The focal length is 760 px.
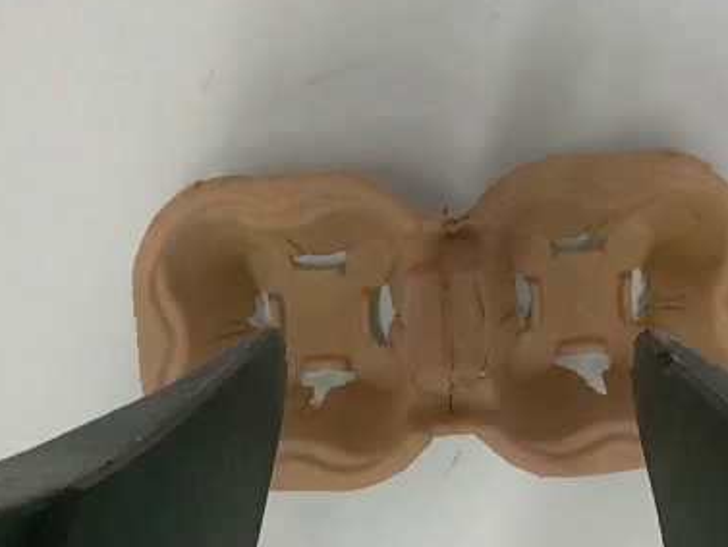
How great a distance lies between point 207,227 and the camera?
0.265m

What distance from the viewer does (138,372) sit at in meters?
0.311

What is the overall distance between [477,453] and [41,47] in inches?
9.06

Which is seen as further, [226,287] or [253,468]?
[226,287]

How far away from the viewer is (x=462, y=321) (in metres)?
0.235

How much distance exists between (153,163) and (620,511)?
0.228m

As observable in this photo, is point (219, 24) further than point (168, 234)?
Yes

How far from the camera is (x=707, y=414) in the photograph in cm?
10.0

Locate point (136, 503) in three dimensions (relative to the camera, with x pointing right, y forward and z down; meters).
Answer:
(-0.025, 0.088, 0.026)

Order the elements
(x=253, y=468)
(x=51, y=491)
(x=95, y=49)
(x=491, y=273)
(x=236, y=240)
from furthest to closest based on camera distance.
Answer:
(x=95, y=49)
(x=236, y=240)
(x=491, y=273)
(x=253, y=468)
(x=51, y=491)

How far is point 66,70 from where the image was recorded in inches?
11.95

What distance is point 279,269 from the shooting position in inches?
11.61

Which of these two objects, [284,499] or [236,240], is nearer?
[236,240]

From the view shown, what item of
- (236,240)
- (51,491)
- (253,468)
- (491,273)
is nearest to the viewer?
(51,491)

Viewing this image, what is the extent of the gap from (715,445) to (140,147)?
0.836 feet

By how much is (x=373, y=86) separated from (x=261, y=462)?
18.4 cm

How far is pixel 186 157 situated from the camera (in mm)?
300

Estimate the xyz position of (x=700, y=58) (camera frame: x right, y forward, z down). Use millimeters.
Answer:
(127, 271, -81)

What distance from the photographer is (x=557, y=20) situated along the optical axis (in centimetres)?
27.7

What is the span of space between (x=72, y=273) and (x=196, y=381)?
21.1cm

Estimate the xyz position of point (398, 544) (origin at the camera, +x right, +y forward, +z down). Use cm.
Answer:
(1.4, 30.5, 10.8)

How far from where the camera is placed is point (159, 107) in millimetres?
300

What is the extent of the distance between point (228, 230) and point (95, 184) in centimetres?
7.0
